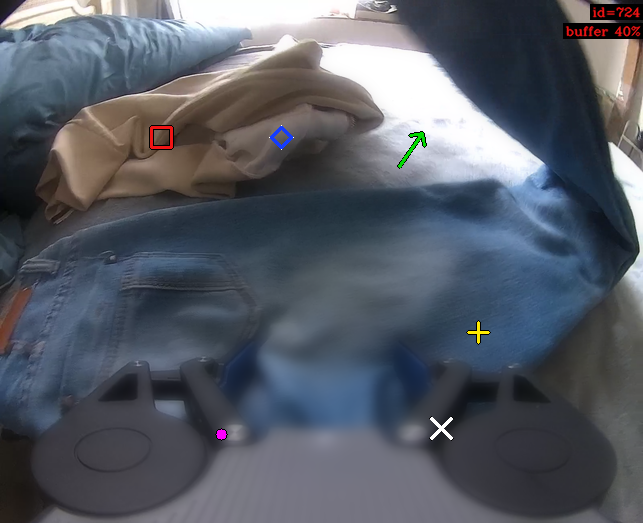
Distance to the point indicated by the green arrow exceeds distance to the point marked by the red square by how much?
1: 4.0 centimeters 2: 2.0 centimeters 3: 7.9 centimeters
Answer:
3
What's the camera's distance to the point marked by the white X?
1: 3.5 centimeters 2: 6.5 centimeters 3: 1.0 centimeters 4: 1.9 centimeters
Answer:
2
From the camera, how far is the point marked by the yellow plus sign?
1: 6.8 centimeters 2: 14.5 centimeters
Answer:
2
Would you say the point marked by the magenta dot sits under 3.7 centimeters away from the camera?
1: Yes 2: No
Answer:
2
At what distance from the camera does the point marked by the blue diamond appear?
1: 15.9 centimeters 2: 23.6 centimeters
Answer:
2
